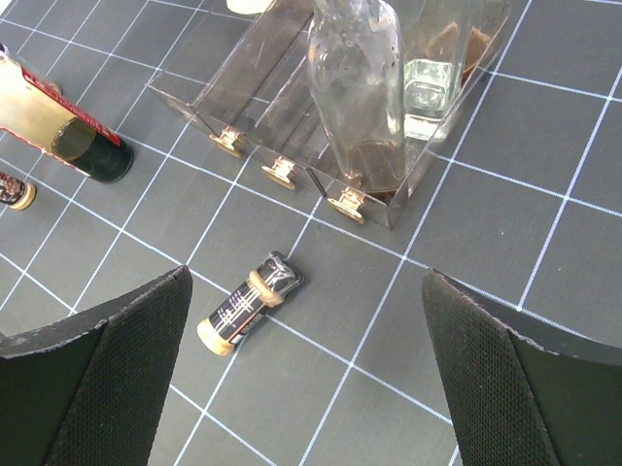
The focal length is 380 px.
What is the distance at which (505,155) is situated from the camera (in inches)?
14.15

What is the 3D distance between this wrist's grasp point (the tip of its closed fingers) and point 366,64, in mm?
118

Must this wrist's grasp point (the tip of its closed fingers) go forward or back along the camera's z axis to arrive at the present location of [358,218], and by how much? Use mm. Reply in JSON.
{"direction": "forward", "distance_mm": 194}

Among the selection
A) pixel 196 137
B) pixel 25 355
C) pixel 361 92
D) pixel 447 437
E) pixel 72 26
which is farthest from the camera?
pixel 72 26

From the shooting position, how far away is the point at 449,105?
0.329 m

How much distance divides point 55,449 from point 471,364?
0.100 metres

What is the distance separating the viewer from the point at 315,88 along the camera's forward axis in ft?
0.707

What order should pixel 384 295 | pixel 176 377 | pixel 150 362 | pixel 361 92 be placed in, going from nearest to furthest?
1. pixel 150 362
2. pixel 361 92
3. pixel 384 295
4. pixel 176 377

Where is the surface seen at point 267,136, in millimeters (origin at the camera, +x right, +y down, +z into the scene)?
(-47, -102, 402)

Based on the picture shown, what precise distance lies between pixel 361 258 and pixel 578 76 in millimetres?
275

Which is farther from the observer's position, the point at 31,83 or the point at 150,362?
the point at 31,83

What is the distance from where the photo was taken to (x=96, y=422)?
0.085 meters

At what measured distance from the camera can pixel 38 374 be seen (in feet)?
0.219

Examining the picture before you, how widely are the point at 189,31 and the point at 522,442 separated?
60.8 centimetres

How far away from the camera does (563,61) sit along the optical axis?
37.2 centimetres

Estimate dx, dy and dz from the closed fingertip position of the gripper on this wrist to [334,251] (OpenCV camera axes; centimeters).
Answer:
(2.5, 0.1, 22.7)

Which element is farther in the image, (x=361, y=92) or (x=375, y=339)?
(x=375, y=339)

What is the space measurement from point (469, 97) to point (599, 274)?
20.4cm

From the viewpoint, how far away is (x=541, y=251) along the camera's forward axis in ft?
1.066

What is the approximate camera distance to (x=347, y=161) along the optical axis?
0.288m

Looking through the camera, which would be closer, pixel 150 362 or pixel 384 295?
pixel 150 362

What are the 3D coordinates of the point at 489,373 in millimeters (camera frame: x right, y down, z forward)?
(44, 35, 95)

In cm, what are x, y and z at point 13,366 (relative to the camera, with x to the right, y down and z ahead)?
(-4.9, 2.2, 6.1)

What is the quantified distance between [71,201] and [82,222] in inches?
1.64

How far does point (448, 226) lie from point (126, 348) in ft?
1.024

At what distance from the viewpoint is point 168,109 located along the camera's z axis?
502 mm

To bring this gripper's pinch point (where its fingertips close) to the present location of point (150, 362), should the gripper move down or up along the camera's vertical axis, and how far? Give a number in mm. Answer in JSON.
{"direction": "down", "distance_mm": 21}
